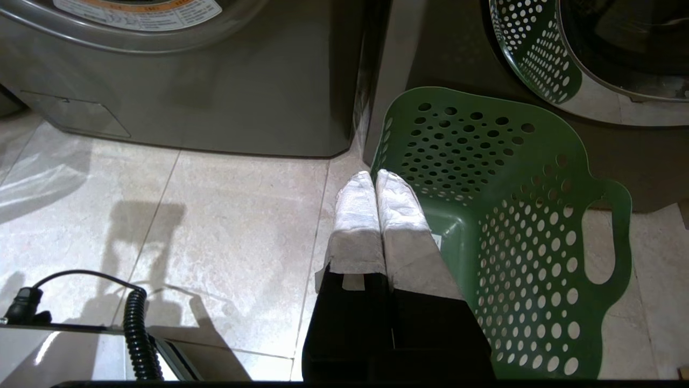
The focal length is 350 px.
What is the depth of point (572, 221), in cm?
45.2
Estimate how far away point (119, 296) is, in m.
0.64
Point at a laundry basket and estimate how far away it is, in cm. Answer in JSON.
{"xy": [486, 154], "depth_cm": 56.8}
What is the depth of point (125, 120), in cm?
67.8
